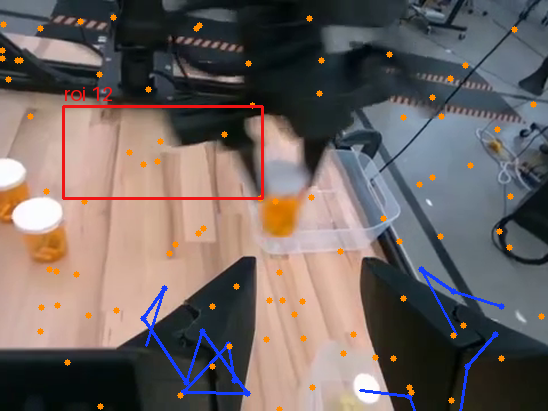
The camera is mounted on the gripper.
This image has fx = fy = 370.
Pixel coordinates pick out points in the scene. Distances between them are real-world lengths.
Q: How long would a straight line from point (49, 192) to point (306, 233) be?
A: 34.2 cm.
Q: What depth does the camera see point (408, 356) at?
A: 7.7 cm.
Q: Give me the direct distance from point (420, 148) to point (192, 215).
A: 224.9 cm.
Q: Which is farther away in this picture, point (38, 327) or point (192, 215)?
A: Point (192, 215).
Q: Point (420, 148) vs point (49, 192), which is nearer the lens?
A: Point (49, 192).
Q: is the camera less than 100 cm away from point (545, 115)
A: No.
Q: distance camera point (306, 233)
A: 49.6 cm.
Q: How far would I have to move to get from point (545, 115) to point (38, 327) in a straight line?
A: 413.6 cm.
